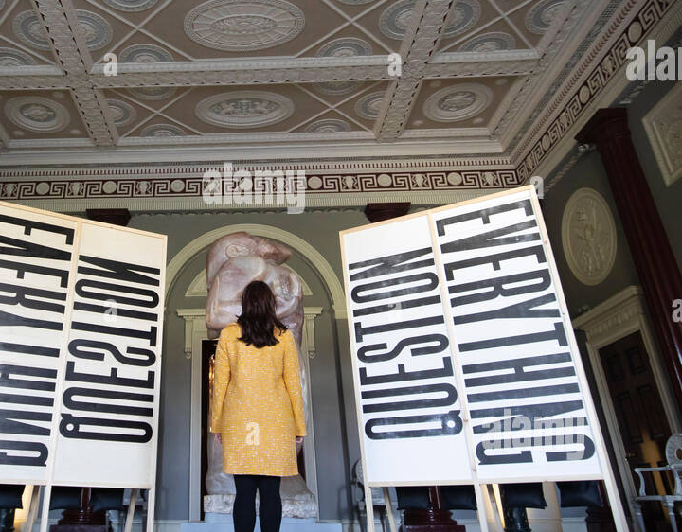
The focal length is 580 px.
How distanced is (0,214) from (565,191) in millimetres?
7268

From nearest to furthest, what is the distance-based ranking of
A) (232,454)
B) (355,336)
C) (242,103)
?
1. (232,454)
2. (355,336)
3. (242,103)

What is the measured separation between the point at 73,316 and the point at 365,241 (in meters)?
1.95

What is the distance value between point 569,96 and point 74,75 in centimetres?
646

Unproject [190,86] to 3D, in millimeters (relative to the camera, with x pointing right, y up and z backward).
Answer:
(-2051, 2436, -7521)

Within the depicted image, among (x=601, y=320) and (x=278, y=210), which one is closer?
(x=601, y=320)

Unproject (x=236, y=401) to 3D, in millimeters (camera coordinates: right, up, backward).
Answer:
(-500, -627, -2691)

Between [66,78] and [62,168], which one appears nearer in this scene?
[66,78]

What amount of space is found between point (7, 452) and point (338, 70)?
6040 millimetres

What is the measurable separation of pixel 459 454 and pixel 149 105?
6464 millimetres

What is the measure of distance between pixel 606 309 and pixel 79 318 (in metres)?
6.12

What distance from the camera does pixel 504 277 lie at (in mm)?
3633

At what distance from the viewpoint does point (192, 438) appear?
307 inches

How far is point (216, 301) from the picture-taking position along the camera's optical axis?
144 inches

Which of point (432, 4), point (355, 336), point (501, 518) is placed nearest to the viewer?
point (501, 518)

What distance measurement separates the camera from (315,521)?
328 cm

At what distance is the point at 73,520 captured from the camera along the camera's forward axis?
6.95 metres

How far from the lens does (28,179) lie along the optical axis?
27.7ft

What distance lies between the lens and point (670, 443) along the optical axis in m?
5.82

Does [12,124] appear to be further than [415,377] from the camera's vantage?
Yes

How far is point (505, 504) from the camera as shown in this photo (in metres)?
3.63

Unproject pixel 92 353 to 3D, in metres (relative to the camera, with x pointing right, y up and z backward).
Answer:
(-1.56, -0.55, -3.47)

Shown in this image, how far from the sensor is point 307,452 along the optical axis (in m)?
7.91
